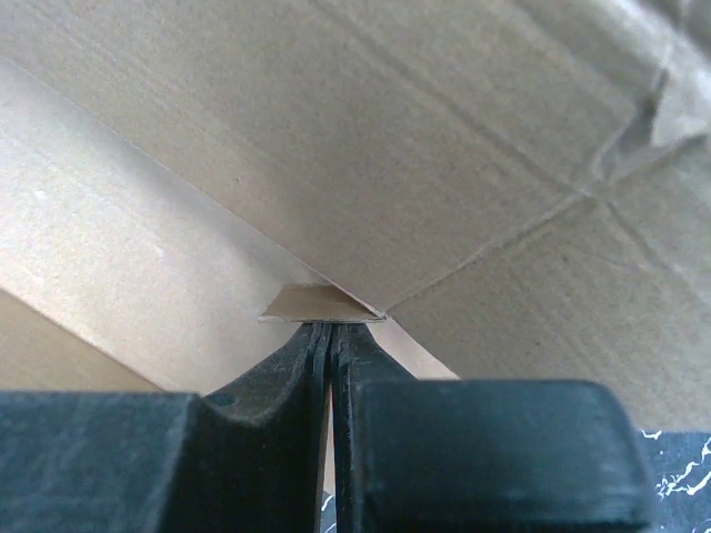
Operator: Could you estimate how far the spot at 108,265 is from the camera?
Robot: About 18.0 centimetres.
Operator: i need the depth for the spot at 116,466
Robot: About 3.2 centimetres.
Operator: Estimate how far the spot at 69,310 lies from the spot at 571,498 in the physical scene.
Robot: About 20.2 centimetres.
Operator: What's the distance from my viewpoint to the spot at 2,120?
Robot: About 16.7 centimetres.
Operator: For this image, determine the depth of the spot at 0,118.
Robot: About 16.7 centimetres.
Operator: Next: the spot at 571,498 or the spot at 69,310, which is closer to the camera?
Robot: The spot at 571,498.
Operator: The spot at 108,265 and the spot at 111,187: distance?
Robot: About 3.2 centimetres.
